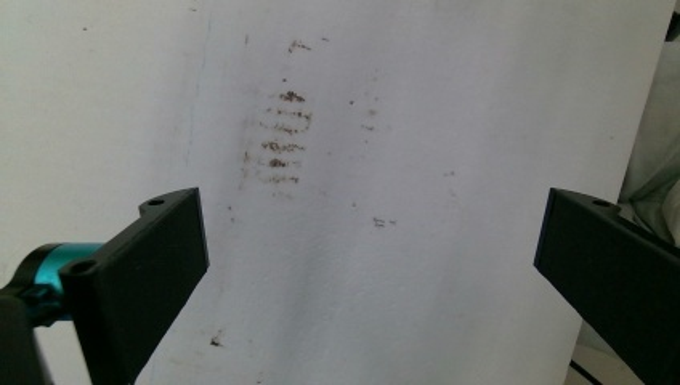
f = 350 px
Depth estimate for the spot at pixel (497, 345), please. About 25.2 cm
Does this frame include the smudges? Yes
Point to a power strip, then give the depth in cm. Not found
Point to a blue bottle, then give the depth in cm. No blue bottle visible
